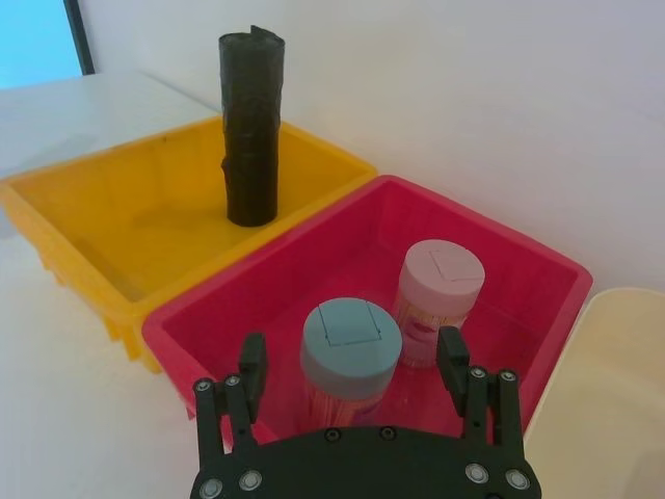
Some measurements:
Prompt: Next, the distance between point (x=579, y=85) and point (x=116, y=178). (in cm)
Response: about 37.1 centimeters

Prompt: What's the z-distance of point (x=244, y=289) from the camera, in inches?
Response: about 10.3 inches

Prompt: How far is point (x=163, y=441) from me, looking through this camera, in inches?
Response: about 9.3 inches

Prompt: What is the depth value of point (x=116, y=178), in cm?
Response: about 34.7 centimeters

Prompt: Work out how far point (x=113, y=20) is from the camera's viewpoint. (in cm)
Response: about 60.0 centimeters

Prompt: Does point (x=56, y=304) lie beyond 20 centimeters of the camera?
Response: yep

